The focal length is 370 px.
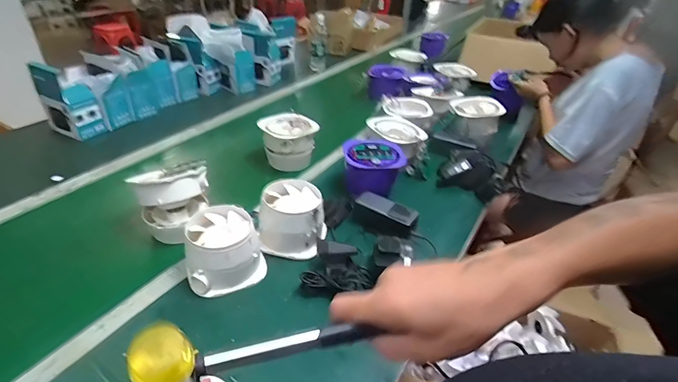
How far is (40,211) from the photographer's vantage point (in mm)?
689

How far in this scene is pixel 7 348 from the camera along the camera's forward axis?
0.57 m

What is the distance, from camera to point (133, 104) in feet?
3.55

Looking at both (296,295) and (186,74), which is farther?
(186,74)

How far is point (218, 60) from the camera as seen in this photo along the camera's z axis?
128.2 centimetres

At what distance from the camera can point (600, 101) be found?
1.06m

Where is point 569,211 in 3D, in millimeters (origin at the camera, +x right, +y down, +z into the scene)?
(712, 66, 1182)

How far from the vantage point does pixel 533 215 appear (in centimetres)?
123.4

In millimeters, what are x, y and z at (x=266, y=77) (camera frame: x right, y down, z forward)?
(-286, -437, 1430)

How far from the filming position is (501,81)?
1.28m

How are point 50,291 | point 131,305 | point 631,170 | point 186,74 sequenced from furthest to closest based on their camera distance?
1. point 631,170
2. point 186,74
3. point 50,291
4. point 131,305

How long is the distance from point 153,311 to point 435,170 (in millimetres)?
700

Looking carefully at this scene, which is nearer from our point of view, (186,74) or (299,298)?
(299,298)

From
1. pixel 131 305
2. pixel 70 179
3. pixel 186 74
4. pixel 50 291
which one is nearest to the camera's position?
pixel 131 305

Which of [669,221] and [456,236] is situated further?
[456,236]

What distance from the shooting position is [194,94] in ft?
4.21

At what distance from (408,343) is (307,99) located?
1.56 meters

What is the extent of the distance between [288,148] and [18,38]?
1.88 m

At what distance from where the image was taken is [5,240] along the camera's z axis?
0.64 m

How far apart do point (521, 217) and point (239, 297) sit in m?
1.02

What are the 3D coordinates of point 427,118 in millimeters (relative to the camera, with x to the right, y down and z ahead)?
(248, -205, 1066)

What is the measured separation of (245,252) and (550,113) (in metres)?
1.06

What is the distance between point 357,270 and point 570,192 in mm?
951
